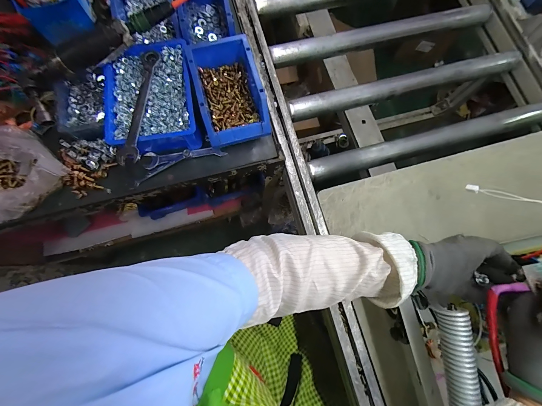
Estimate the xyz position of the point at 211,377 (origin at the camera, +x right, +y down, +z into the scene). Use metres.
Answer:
(-0.053, 0.157, 0.219)

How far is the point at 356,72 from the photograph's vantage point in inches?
39.41

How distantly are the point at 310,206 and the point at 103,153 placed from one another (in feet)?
1.28

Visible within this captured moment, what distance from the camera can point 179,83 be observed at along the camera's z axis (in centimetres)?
44.6

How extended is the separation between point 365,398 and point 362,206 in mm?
315

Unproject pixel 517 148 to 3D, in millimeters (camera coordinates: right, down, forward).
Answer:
(504, -112, 500)

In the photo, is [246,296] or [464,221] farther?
[464,221]

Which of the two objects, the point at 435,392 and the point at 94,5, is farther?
the point at 94,5

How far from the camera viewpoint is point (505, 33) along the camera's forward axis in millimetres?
613

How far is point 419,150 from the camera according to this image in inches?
20.53

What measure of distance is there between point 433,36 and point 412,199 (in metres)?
1.32

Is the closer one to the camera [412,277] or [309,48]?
[412,277]

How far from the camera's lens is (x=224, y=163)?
1.526ft

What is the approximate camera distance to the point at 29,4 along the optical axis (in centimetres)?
41.0

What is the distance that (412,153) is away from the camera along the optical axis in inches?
20.48

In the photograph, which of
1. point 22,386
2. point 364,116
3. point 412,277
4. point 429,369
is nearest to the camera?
point 22,386

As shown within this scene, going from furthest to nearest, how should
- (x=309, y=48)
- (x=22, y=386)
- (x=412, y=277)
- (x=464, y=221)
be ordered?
1. (x=309, y=48)
2. (x=464, y=221)
3. (x=412, y=277)
4. (x=22, y=386)

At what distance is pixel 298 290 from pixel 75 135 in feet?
1.48

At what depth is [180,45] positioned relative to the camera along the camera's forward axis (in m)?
0.45

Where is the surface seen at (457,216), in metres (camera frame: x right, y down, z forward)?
(0.357, 0.026, 0.468)

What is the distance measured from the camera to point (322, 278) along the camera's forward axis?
0.29 metres

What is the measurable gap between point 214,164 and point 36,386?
0.38 meters

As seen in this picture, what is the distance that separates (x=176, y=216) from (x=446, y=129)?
0.79m
